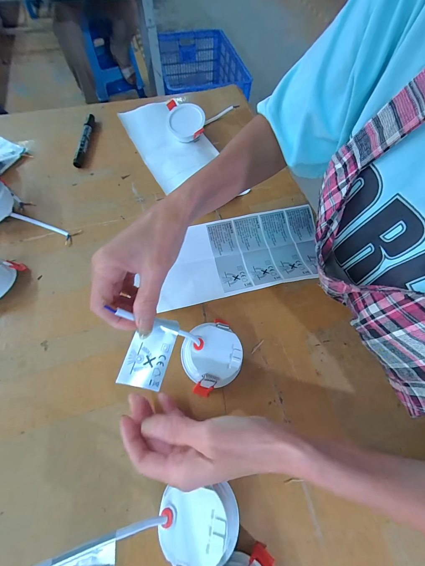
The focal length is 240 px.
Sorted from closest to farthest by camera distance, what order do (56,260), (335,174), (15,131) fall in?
(335,174), (56,260), (15,131)

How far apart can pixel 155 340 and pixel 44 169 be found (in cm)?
41.3

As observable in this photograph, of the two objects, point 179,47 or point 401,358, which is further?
point 179,47

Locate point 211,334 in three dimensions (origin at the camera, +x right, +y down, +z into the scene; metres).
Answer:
(-0.001, 0.058, 0.272)

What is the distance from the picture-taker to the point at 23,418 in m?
0.26

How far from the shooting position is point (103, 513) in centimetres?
22.3

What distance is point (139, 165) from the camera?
1.434 ft

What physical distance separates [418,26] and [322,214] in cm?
13.0

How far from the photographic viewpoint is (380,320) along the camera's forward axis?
19.8cm

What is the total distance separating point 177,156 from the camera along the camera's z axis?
1.439 feet

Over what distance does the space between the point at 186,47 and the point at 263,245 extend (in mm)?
2077

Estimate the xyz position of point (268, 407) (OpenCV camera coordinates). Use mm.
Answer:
(63, 140, 269)

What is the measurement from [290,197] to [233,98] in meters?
0.36

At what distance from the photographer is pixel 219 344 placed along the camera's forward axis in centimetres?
26.9

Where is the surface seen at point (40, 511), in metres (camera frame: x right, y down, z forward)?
(-0.160, 0.213, 0.224)

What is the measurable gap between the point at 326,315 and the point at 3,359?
0.40 meters

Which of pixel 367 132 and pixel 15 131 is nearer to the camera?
pixel 367 132

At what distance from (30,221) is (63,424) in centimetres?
29.9

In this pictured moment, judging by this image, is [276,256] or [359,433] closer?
[359,433]

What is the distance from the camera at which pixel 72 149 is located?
0.45 meters

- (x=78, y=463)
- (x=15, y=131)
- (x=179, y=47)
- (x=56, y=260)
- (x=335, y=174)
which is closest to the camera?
(x=335, y=174)

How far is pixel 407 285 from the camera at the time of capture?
0.18 meters

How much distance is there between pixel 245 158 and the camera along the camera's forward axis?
27.3 centimetres
